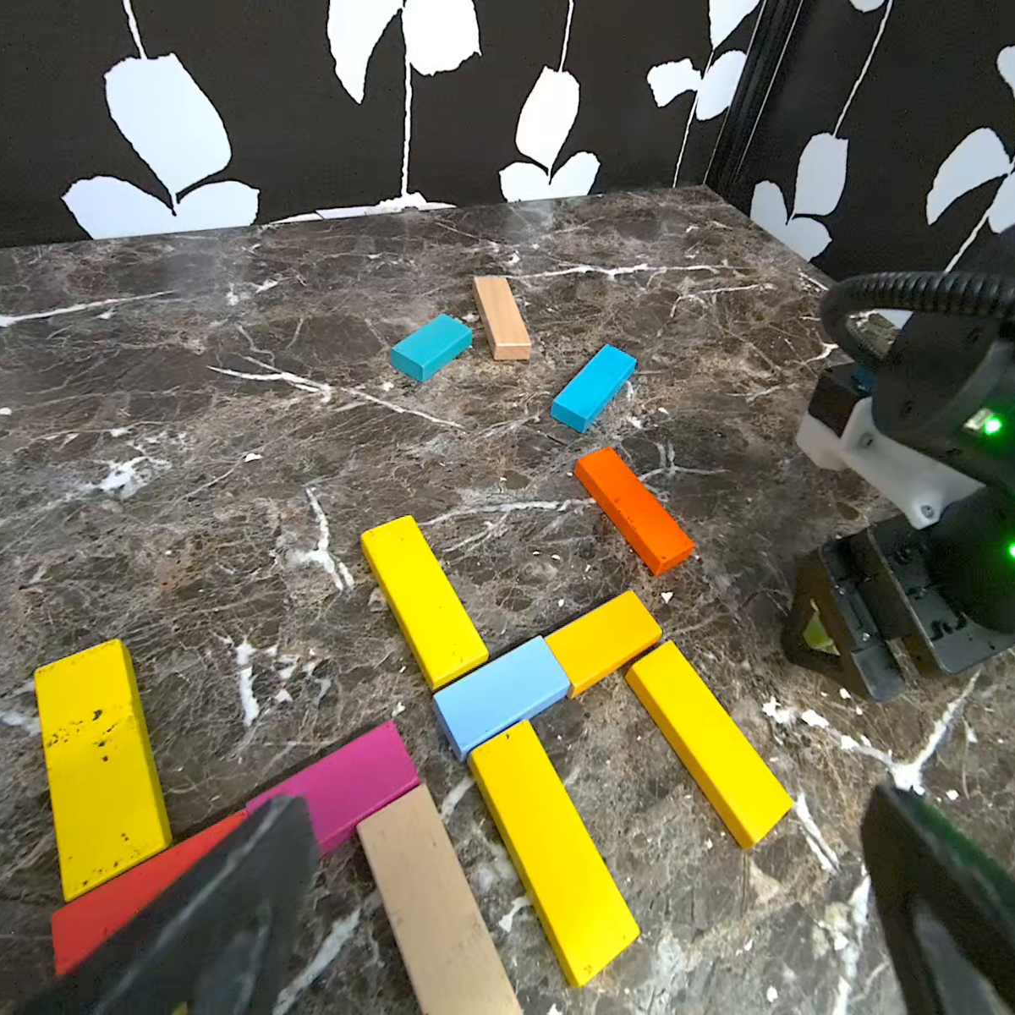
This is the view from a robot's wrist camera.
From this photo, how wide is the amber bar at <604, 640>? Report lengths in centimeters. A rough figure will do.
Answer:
3 cm.
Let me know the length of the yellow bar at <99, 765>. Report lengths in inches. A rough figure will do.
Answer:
3 in.
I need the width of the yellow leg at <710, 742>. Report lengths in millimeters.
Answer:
33 mm.
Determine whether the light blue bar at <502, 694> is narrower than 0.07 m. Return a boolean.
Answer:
True
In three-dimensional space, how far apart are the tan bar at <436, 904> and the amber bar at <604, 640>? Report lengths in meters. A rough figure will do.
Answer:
0.13 m.
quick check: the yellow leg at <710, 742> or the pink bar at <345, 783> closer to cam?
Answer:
The pink bar.
